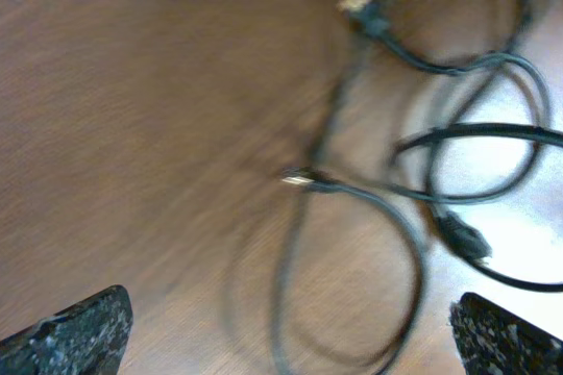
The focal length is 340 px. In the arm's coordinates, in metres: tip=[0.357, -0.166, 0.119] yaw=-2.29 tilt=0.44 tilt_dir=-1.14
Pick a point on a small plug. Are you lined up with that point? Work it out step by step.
Small plug: at (462, 238)
Spot straight below the gripper: (260, 228)
Error right in the image: about 0.152 m
Error up in the image: about -0.012 m
Image right, in the arm's axes = (cos(yaw), sin(yaw)) = (cos(-2.29), sin(-2.29)) = (-0.659, -0.752)
Image up, in the arm's axes = (-sin(yaw), cos(yaw)) = (0.752, -0.659)
Move = error right * image right + error up * image up = 0.152 * (-0.659, -0.752) + (-0.012) * (0.752, -0.659) = (-0.109, -0.106) m
Target = tip + move = (0.357, -0.166) + (-0.109, -0.106) = (0.248, -0.272) m
Distance to move = sqrt((-0.109)^2 + (-0.106)^2) = 0.152 m
Lined up (within 0.02 m)? 0.152 >= 0.02, so no
